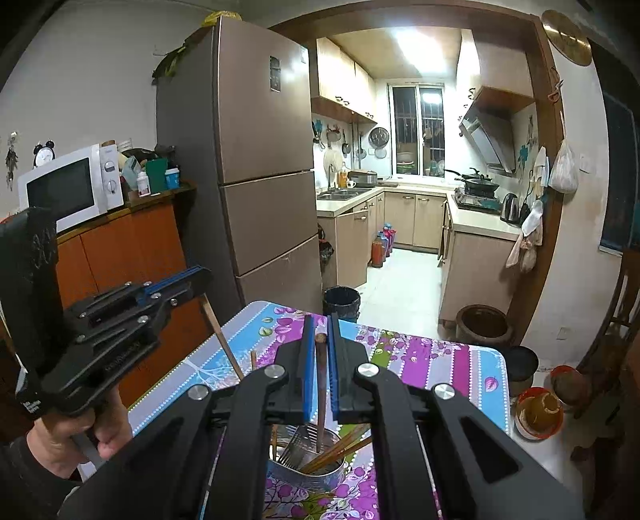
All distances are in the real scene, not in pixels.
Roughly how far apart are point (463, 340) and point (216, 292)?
1325 millimetres

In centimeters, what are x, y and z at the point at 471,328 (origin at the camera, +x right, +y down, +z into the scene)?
(97.3, 41.2, 134.6)

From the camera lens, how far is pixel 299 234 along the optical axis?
46.36 inches

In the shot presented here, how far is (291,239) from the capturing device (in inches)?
44.47

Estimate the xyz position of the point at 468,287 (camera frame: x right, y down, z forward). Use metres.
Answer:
(0.979, 0.150, 1.425)

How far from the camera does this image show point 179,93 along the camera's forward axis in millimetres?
741

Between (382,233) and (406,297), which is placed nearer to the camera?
(406,297)

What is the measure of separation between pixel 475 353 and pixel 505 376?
109 mm

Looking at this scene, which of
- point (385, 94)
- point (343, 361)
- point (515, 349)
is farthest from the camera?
point (385, 94)

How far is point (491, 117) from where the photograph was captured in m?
1.34

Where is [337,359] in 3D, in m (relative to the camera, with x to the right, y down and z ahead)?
(0.006, 0.035, 0.086)

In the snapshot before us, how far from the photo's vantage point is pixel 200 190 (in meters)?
0.85

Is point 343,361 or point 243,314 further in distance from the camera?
point 243,314

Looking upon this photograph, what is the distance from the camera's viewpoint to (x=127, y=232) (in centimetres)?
67.6

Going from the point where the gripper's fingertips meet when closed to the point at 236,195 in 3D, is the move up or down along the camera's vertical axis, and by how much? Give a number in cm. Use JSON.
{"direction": "up", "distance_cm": 28.2}

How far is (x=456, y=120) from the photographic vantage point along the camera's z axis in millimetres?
2442

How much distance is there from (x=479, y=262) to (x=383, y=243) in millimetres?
1363

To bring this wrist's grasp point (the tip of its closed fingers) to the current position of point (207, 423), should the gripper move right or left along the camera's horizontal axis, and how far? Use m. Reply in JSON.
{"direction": "left", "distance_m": 0.034}

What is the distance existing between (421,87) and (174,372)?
3759 mm

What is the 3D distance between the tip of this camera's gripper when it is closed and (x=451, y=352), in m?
0.54

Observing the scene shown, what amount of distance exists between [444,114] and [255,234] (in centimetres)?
311.2

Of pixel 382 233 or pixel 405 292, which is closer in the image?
pixel 405 292

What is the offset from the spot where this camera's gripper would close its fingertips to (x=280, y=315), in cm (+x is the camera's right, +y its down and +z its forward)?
(-12.4, 11.4, 59.1)

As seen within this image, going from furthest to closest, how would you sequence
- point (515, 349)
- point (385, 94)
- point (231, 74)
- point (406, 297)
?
point (385, 94) → point (406, 297) → point (515, 349) → point (231, 74)

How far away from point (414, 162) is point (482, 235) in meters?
2.21

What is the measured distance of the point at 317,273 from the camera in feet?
4.62

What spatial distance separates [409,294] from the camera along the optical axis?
6.884 feet
